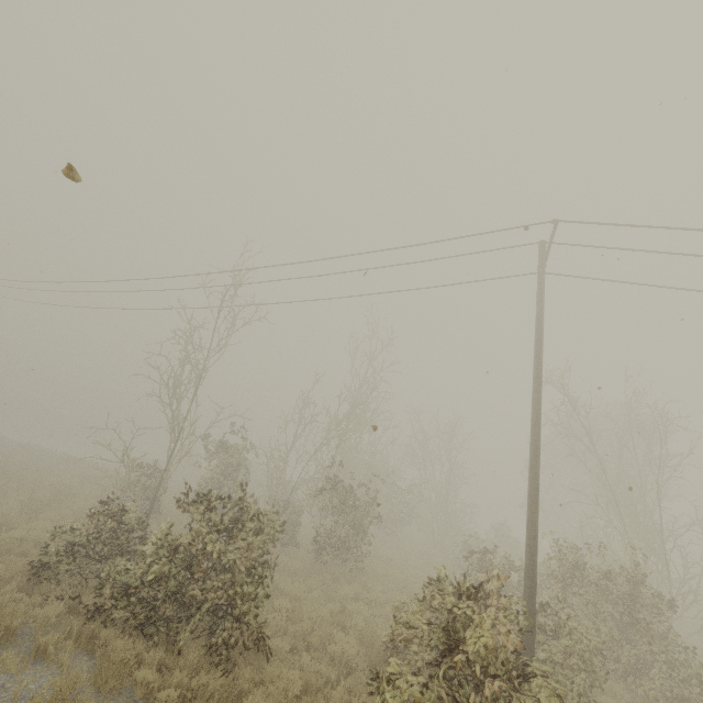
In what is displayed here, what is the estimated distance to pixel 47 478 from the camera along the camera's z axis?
1978 centimetres

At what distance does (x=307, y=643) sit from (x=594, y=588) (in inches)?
330

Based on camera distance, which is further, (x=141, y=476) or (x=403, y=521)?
(x=403, y=521)

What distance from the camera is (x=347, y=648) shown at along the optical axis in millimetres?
8141

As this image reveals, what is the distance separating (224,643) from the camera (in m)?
7.05

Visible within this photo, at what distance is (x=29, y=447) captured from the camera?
30344 millimetres

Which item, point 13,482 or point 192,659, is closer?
point 192,659

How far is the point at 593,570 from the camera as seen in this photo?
10617mm

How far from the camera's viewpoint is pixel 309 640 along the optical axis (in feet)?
29.5

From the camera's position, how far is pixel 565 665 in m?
7.76

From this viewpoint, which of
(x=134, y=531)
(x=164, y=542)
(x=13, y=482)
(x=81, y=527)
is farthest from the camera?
(x=13, y=482)

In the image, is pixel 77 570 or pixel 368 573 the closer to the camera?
pixel 77 570

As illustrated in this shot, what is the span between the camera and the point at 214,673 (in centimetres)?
691

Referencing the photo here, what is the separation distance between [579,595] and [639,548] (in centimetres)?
230

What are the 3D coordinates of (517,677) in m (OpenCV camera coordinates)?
(2.35, 4.59, 4.96)

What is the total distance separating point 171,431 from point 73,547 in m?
5.90

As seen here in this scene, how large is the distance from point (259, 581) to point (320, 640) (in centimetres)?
309

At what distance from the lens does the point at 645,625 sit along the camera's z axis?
32.9 ft

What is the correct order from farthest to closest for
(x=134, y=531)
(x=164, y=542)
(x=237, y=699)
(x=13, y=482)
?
(x=13, y=482)
(x=134, y=531)
(x=164, y=542)
(x=237, y=699)

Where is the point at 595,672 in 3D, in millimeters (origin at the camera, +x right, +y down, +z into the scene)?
(5280, 6941, 7594)

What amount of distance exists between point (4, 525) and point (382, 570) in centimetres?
1447

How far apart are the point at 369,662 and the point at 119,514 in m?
7.38
